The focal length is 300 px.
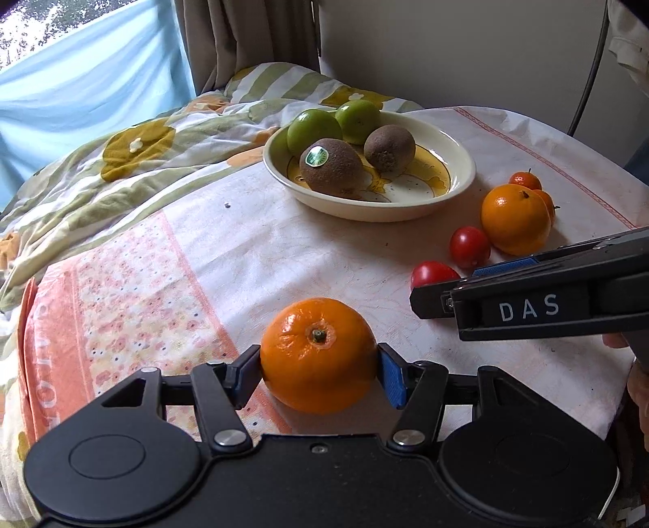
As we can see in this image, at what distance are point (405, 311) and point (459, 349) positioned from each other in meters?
0.043

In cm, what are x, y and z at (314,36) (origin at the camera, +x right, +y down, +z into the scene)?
(-2.5, -115.7, 107.7)

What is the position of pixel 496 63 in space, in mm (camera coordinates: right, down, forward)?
(547, -674, 626)

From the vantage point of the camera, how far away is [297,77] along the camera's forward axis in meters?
0.916

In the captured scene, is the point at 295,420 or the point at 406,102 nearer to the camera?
the point at 295,420

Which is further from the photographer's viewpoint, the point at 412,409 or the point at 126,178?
the point at 126,178

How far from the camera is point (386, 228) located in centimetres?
23.7

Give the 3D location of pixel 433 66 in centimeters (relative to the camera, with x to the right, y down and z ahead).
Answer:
(40.5, -76.5, 81.5)

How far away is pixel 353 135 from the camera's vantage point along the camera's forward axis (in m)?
0.295

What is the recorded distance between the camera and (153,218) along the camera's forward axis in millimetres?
266

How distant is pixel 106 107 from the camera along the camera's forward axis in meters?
0.926

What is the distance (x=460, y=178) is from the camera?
242 mm

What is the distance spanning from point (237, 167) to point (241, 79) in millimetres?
663

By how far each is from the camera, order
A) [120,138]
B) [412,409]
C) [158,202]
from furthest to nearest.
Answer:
1. [120,138]
2. [158,202]
3. [412,409]

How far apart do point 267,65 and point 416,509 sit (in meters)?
1.257

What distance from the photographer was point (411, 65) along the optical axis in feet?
2.884

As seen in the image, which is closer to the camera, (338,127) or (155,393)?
(155,393)

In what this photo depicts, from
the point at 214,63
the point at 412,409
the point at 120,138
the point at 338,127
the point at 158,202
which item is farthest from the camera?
the point at 214,63

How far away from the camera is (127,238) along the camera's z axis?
248 millimetres

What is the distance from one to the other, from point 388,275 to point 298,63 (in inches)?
57.33

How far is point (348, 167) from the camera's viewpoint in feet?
0.739

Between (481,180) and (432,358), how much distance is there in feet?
0.733

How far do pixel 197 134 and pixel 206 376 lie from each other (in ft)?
2.564
